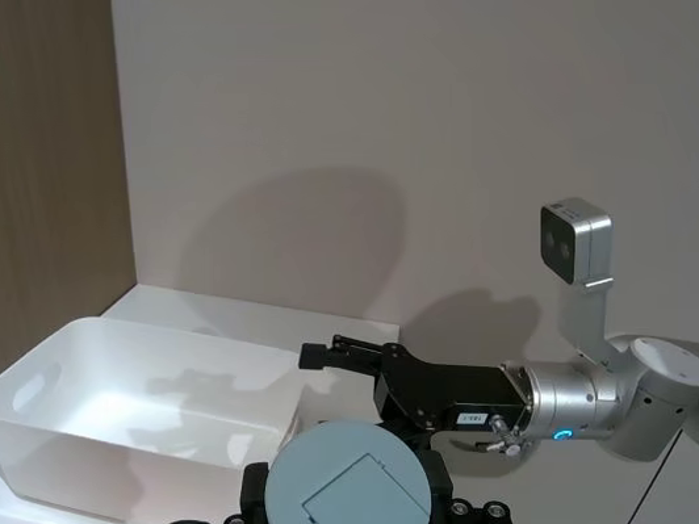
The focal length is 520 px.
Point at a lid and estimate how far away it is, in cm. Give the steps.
Pixel: (347, 506)
Edges: (266, 510), (429, 494)
Size in the image = √((429 − 266)² + (510 − 494)²) = 164 px
Physical size ≈ 5.0 cm
Depth = focal length × physical size ÷ size in the image = 520 × 5.0 ÷ 164 = 15.9 cm
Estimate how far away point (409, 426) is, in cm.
31.6
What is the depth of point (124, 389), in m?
0.673
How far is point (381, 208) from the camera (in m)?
0.841
